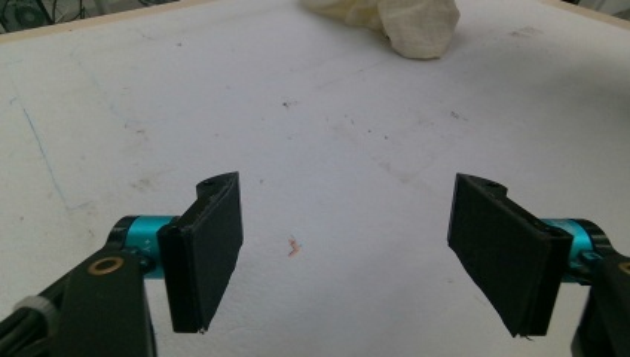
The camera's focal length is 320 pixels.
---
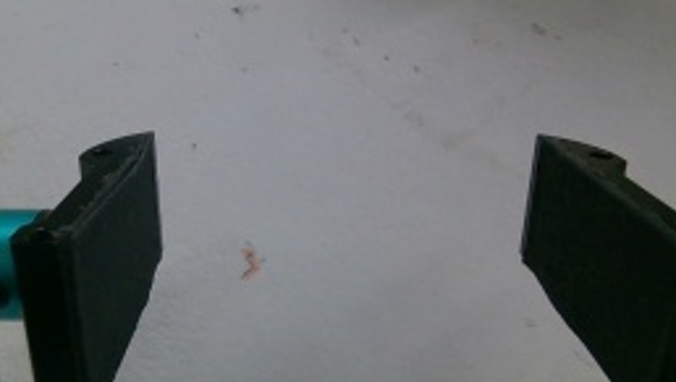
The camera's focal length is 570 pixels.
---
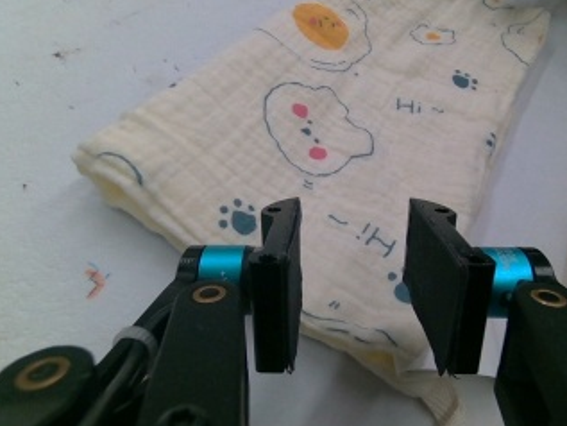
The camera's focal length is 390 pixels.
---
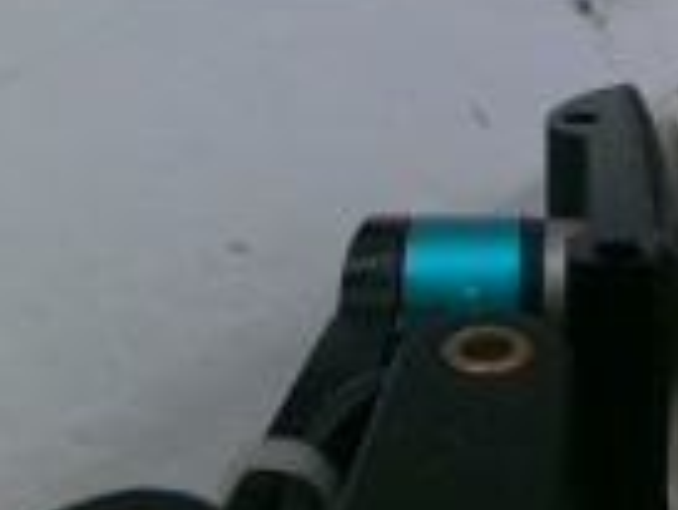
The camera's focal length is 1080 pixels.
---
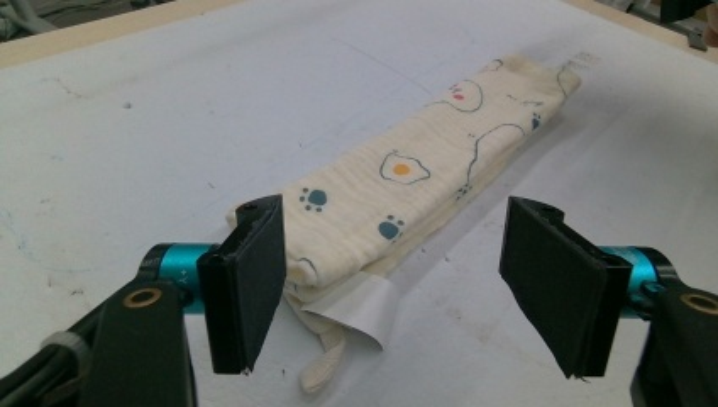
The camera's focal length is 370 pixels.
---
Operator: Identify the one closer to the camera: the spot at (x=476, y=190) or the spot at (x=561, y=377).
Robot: The spot at (x=561, y=377).
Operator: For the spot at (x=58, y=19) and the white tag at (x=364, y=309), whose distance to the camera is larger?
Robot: The spot at (x=58, y=19).
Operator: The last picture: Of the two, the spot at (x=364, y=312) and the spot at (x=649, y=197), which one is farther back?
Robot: The spot at (x=649, y=197).
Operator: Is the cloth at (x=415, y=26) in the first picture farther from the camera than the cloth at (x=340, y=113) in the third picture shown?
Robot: Yes.
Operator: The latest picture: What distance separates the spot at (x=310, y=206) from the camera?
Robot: ~7.8 in.
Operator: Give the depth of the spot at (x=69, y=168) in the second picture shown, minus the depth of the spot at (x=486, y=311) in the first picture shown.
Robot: 1.2 in.
